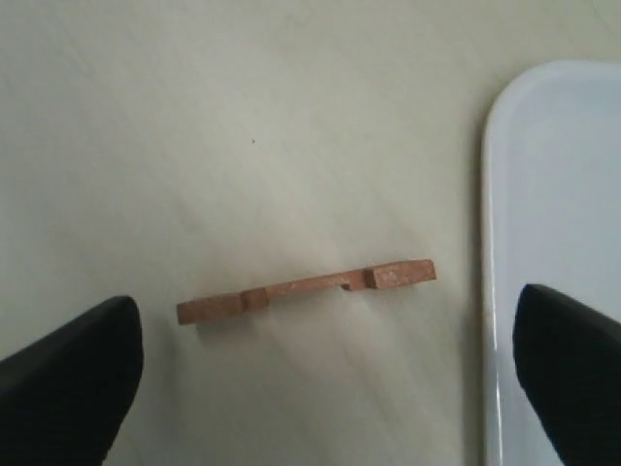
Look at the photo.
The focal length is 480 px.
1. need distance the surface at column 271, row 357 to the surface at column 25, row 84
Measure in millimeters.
I'd say 121 mm.
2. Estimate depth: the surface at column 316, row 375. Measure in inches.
The surface at column 316, row 375 sits about 6.1 in away.
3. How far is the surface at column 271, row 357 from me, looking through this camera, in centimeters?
About 15.5 cm.
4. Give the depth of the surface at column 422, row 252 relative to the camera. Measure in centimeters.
I'd say 16.5 cm.
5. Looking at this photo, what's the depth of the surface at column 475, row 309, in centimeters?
It's 16.4 cm away.
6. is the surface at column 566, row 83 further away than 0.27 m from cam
No
